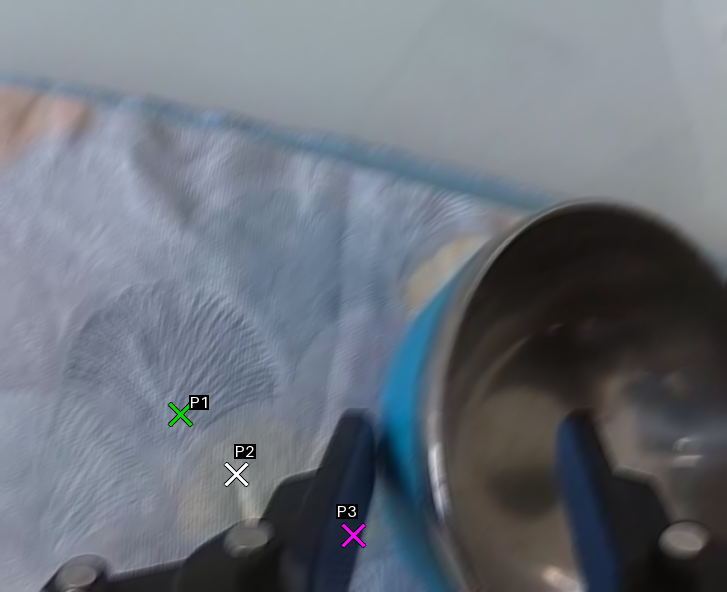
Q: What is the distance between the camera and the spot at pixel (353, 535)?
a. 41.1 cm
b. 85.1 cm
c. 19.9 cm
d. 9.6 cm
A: d
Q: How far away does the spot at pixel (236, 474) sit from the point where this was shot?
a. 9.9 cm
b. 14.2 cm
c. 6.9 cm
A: b
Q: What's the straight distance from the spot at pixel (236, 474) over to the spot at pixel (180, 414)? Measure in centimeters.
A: 2.1 cm
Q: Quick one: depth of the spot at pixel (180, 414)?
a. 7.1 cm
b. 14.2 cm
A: b
